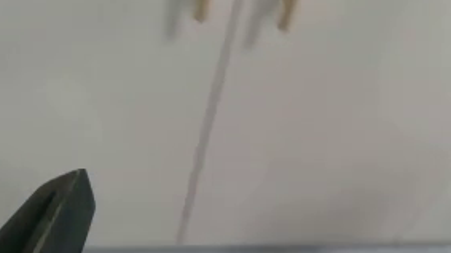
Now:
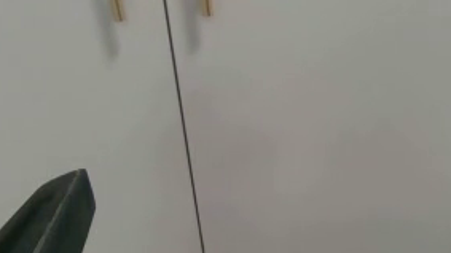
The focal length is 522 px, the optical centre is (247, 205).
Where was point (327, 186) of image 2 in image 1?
[315, 165]
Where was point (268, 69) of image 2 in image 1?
[307, 70]
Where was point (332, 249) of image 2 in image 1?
[297, 210]
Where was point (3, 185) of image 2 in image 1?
[9, 135]
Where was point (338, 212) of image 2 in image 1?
[315, 184]
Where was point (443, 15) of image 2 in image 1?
out of view
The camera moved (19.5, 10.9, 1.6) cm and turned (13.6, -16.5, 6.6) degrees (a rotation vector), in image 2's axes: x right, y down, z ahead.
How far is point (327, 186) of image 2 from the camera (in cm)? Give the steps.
In image 1: (315, 165)
Lens distortion: small
Without the rotation = (315, 165) rotated by (-13.6, 16.5, -6.6) degrees = (482, 275)
Shift in x = 482 - 327 = 155 px
Pixels from centre = 482 - 247 = 235 px
Depth = (focal length · move right - pixels from centre · move ahead) / shift = (522 · 19.5 - 235 · 1.6) / 155 = (10179 - 376) / 155 = 9803 / 155 = 63.2 cm
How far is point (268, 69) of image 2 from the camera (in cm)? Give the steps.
In image 1: (307, 70)
Lens distortion: small
Without the rotation = (307, 70) rotated by (-13.6, 16.5, -6.6) degrees = (454, 177)
Shift in x = 454 - 268 = 186 px
Pixels from centre = 454 - 247 = 207 px
Depth = (focal length · move right - pixels from centre · move ahead) / shift = (522 · 19.5 - 207 · 1.6) / 186 = (10179 - 331.2) / 186 = 9847.8 / 186 = 52.9 cm
